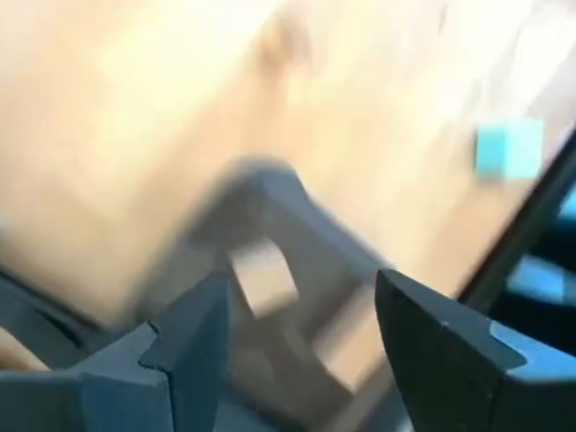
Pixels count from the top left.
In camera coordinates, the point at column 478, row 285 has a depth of 34.0 cm.
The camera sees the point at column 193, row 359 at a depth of 6.9 cm.
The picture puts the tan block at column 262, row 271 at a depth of 27.6 cm.
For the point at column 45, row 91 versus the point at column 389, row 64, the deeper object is the point at column 389, row 64.
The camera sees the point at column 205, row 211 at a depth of 25.6 cm.
